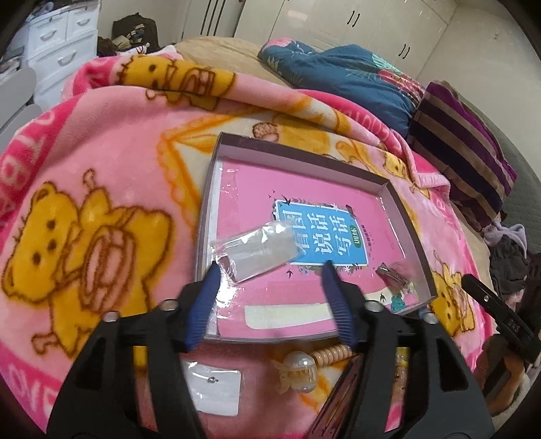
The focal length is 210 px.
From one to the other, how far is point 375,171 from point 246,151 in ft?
0.970

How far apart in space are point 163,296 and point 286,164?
23.0cm

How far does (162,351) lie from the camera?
0.160 ft

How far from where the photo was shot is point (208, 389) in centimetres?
10.7

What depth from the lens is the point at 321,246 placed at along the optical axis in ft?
0.767

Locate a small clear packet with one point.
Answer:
[257, 252]

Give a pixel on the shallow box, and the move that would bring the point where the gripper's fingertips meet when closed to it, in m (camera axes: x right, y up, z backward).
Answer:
(398, 219), offset (0.219, 0.028, -0.179)

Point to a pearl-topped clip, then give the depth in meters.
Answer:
(299, 371), 0.120 meters

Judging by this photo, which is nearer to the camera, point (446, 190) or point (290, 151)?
point (290, 151)

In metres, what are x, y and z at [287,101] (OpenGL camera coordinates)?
(0.033, 0.216, -0.352)

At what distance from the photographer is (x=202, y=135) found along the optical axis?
0.282 m

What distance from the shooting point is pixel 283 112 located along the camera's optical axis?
376 mm

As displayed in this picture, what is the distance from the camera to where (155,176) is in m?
0.214

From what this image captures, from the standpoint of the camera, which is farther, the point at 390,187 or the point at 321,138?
the point at 321,138

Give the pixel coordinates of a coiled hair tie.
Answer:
(333, 353)

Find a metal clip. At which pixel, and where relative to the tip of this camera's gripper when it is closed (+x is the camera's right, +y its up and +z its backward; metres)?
(392, 274), offset (0.159, -0.041, -0.098)

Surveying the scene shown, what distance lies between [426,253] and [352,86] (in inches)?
18.89

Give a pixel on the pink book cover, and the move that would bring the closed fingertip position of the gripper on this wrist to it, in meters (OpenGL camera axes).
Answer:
[304,297], offset (0.034, -0.046, -0.061)

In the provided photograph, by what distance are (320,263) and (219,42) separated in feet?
4.102

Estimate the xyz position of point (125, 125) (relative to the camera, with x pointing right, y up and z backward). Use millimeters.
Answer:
(-215, 133, -233)

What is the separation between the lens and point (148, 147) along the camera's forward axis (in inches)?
9.19

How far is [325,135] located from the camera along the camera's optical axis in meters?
0.404

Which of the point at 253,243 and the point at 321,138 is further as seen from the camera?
the point at 321,138
